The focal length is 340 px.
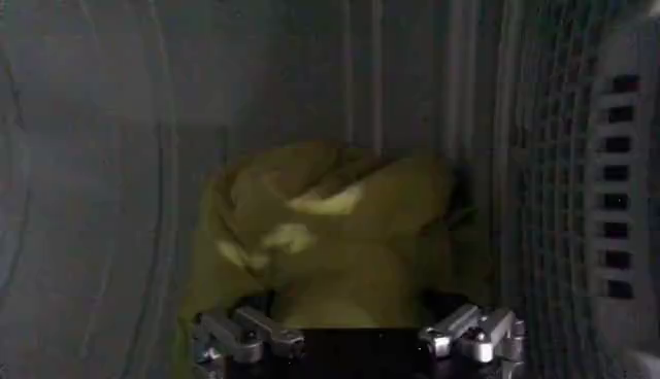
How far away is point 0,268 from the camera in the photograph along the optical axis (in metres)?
0.363

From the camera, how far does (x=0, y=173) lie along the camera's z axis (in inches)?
13.95

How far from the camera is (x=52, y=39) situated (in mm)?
332
